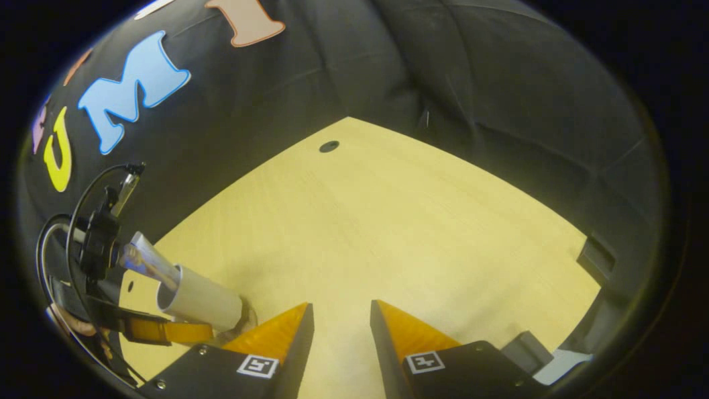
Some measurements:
the light wooden table near column 392, row 235 camera distance: 287 millimetres.
depth to the cup near column 204, row 299: 181 millimetres.
less depth (the wooden coaster near column 249, row 316 vs the spot at column 437, row 72): The wooden coaster near column 249, row 316.
relative depth the spot at column 218, row 159 wrt the spot at column 434, row 168: 181 millimetres.
dist the light wooden table near column 392, row 235 to the wooden coaster near column 249, row 316: 237 millimetres.
closer to viewer the spot at column 184, row 156 vs the spot at column 202, row 307: The spot at column 202, row 307.
the spot at column 346, row 240 observed depth: 305 millimetres.
distance from camera to the spot at column 264, row 264: 317 millimetres.
